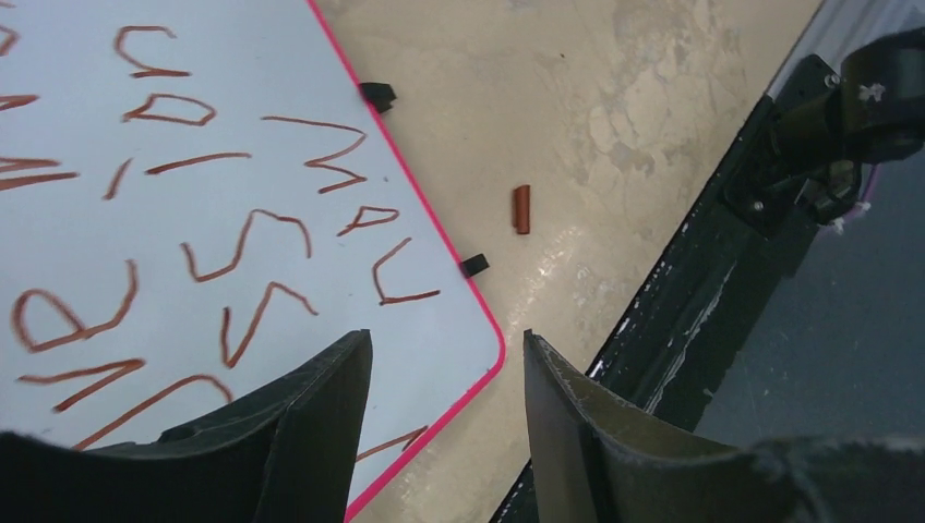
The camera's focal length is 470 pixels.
How far is it, along the gripper's heading, from the fingertips to the whiteboard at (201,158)? Use inches. Approximately 5.1 in.
Where does the whiteboard sit, left or right, with respect to the gripper? Left.
